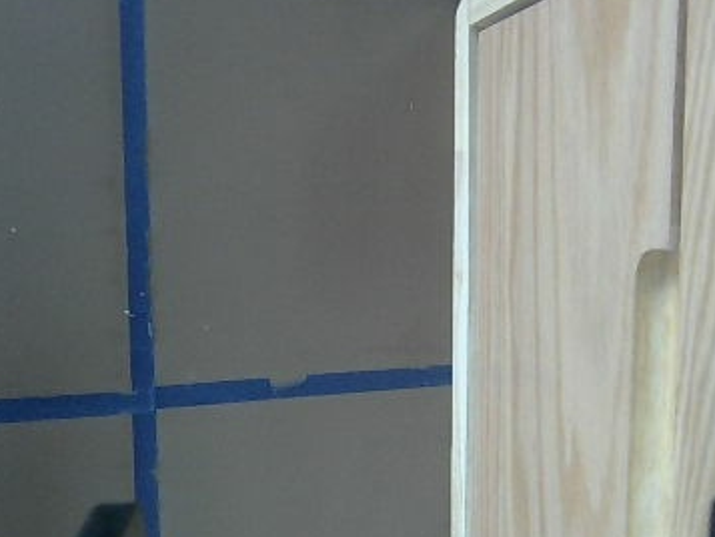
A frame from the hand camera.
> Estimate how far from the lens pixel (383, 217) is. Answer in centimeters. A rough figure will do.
approx. 42cm
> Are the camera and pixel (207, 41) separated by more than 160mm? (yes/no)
yes
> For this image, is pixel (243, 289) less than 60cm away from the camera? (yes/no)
yes
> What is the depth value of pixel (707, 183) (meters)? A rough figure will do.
approx. 0.26m
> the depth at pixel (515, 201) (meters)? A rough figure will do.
approx. 0.37m
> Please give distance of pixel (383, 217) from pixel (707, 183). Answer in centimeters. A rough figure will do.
approx. 18cm
